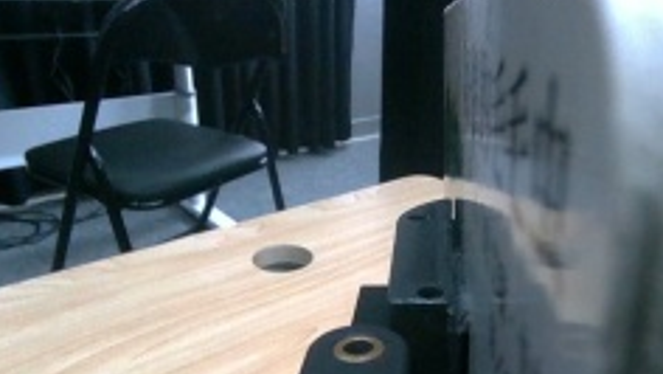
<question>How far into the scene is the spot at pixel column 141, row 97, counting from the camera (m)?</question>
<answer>1.937 m</answer>
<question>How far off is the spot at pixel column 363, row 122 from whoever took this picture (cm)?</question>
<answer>283.7 cm</answer>
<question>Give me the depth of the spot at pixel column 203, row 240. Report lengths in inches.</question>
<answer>21.9 in</answer>
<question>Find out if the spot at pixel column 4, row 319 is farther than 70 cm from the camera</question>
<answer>nope</answer>
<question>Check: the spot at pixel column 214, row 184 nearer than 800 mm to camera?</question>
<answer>nope</answer>
